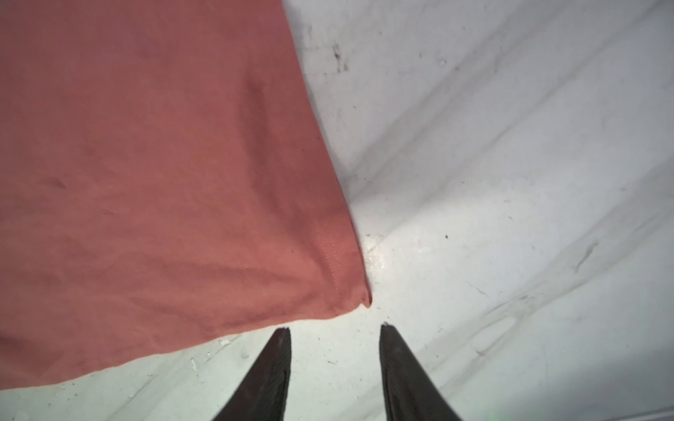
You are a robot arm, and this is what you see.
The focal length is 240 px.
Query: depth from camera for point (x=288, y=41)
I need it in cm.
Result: 12.5 cm
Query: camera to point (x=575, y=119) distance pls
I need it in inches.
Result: 5.1 in
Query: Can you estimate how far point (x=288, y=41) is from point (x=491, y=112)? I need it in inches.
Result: 4.6 in
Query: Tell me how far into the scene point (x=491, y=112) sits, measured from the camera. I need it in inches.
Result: 5.1 in
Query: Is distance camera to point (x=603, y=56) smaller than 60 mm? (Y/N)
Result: N
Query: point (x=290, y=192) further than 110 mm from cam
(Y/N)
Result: Y
